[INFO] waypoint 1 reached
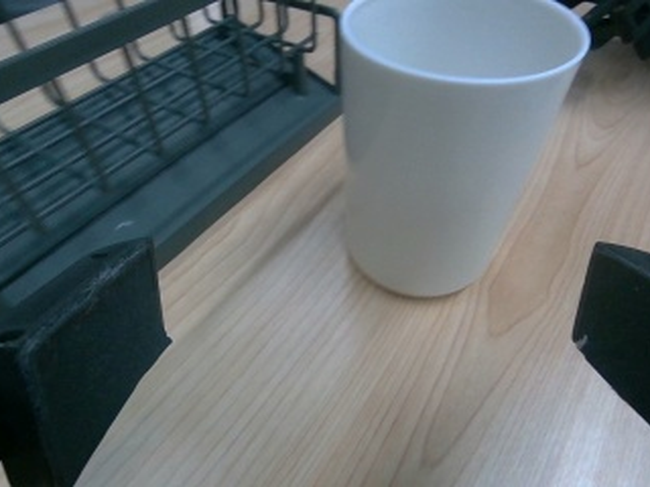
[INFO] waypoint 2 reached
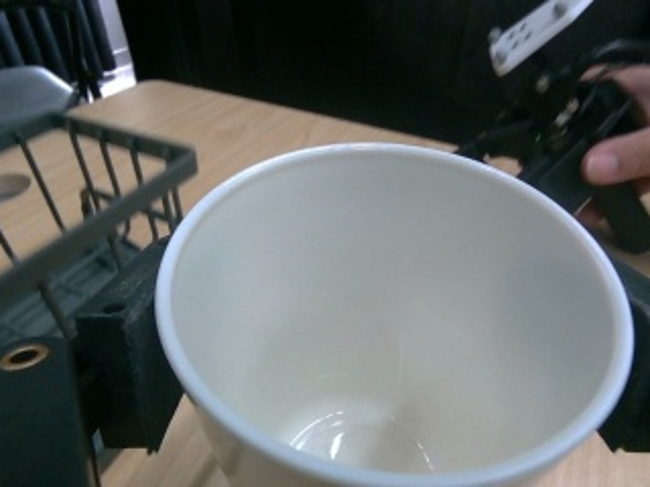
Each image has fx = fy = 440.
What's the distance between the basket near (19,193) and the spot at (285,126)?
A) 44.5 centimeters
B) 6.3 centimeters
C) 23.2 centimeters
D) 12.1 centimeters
C
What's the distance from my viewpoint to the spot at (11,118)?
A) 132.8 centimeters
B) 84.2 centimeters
B
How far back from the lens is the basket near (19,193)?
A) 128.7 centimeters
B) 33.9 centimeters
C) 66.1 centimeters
B
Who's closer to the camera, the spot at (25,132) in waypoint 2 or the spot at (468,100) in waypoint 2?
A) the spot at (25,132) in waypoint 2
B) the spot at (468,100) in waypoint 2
A
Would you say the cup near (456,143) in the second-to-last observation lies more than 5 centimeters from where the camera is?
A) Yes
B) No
A
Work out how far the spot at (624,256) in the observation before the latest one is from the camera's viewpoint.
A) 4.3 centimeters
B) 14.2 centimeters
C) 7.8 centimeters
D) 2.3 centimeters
C
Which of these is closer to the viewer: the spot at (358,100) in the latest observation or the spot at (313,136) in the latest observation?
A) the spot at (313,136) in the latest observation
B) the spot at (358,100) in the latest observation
A
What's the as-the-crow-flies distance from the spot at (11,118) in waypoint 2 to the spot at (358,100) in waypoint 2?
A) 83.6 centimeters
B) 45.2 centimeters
A
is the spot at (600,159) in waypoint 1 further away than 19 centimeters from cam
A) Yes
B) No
A
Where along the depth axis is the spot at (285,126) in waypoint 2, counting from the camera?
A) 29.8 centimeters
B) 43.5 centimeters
B
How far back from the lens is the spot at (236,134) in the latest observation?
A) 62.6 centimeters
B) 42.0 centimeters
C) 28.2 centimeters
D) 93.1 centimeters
B
